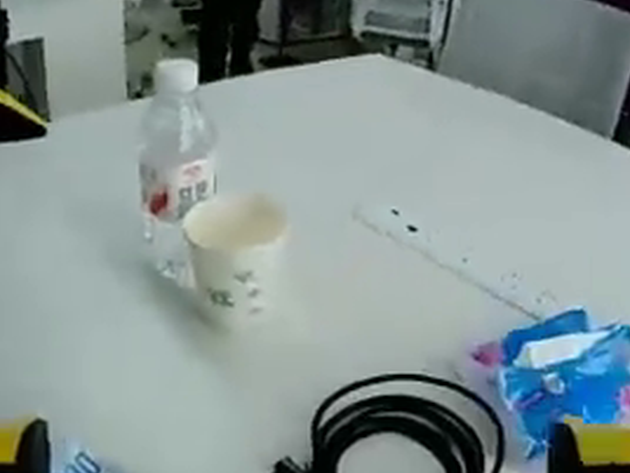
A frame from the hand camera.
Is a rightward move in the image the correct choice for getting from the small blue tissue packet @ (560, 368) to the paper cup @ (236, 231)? no
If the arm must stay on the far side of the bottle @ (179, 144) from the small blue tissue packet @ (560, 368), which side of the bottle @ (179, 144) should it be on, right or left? left
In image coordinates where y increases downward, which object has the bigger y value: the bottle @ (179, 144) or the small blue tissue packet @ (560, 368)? the small blue tissue packet
